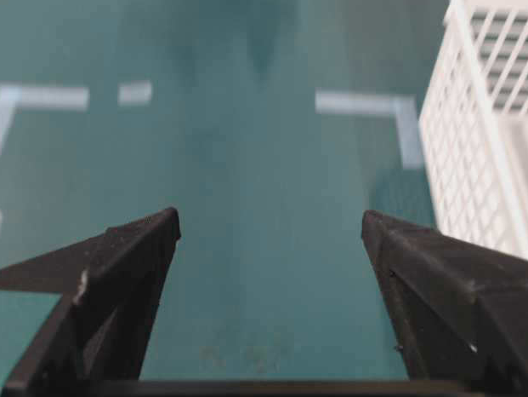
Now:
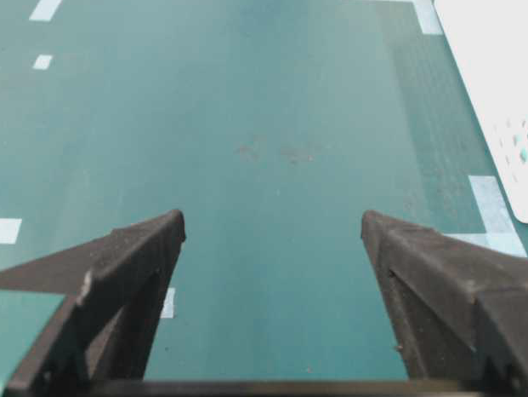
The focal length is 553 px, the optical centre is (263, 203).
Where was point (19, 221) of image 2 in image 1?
out of view
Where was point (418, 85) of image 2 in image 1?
hidden
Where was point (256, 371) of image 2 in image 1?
out of view
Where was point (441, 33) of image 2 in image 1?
[424, 166]
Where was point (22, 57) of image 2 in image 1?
out of view
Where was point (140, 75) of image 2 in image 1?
hidden
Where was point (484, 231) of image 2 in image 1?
out of view
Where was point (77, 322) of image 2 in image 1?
on the gripper
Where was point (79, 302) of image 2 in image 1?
on the gripper
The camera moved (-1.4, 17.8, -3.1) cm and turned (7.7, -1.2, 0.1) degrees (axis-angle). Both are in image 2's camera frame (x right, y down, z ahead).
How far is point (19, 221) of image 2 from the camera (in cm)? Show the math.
In image 1: out of view, so can't triangulate
Depth by eye ~ 31.9 cm
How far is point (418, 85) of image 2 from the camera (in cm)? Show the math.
In image 1: hidden, so can't triangulate
Depth by eye ~ 42.8 cm
